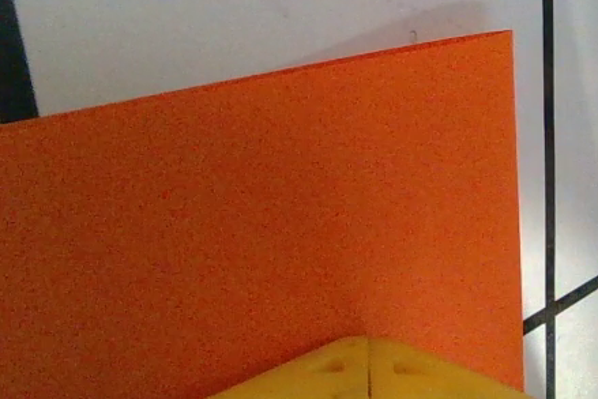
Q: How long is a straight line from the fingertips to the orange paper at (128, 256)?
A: I estimate 4.7 centimeters.
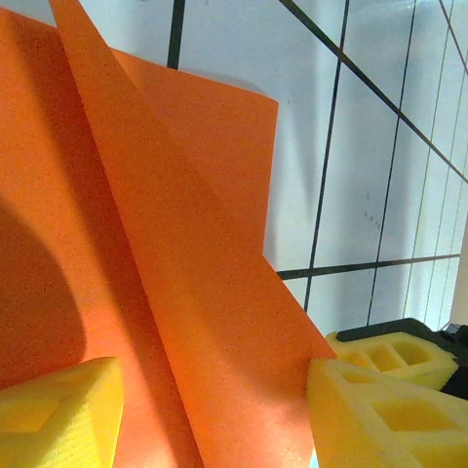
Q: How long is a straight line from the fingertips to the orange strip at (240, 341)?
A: I estimate 1.2 centimeters.
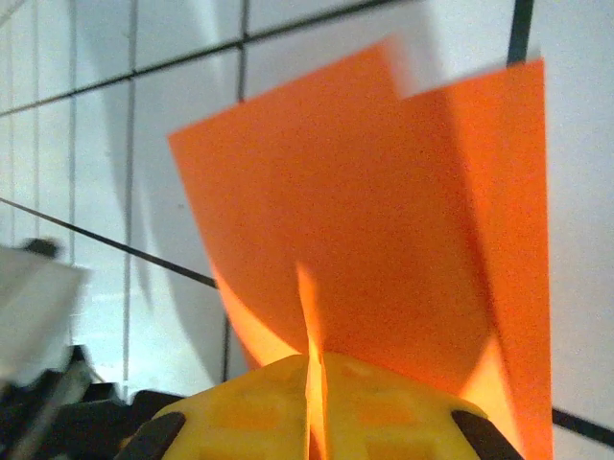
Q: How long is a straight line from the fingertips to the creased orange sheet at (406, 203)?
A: I estimate 5.1 centimeters.
